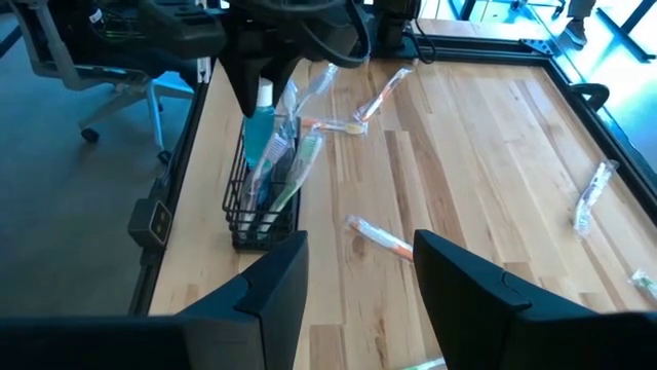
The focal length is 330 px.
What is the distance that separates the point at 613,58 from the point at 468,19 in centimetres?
112.0

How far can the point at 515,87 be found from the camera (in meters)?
0.696

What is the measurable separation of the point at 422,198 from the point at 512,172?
0.581ft

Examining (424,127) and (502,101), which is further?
(502,101)

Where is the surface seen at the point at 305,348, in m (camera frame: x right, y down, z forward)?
(-0.034, 0.183, 0.368)

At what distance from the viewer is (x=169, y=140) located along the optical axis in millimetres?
1605

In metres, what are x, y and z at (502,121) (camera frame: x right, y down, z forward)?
(0.317, -0.119, 0.628)

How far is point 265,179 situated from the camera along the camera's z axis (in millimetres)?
389

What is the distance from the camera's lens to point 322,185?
503mm

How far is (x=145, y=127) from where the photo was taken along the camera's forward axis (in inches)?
64.88

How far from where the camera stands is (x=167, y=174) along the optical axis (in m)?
0.478

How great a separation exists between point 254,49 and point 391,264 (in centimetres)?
31.0

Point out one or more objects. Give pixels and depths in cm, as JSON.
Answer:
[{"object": "rack", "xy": [262, 221], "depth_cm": 38.6}]

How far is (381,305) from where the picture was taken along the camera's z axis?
1.324 feet

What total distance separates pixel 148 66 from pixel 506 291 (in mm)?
1443

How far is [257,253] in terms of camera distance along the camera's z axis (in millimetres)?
429

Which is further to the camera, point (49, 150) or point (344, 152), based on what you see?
point (49, 150)

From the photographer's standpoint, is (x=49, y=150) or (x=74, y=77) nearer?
(x=74, y=77)
